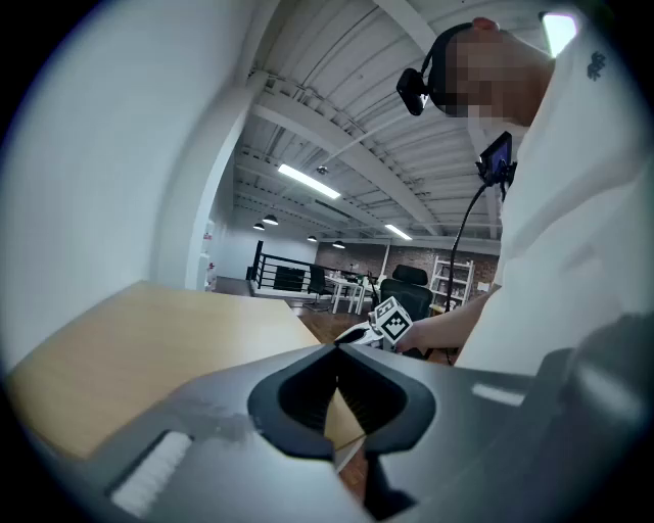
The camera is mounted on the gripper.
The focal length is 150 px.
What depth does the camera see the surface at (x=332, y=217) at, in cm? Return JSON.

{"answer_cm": 466.0}

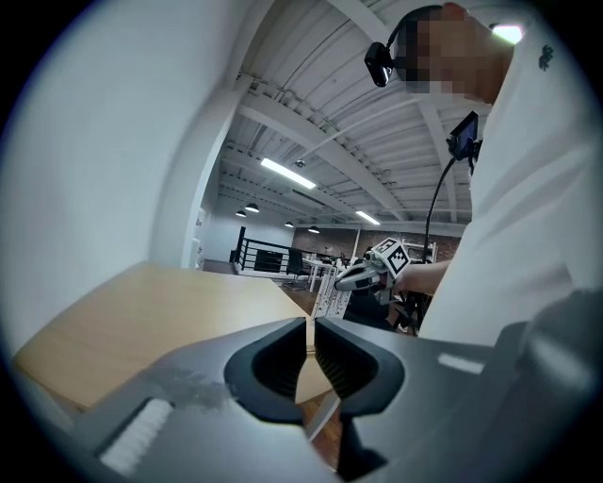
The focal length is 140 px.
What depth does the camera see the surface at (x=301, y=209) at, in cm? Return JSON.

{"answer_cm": 493.7}

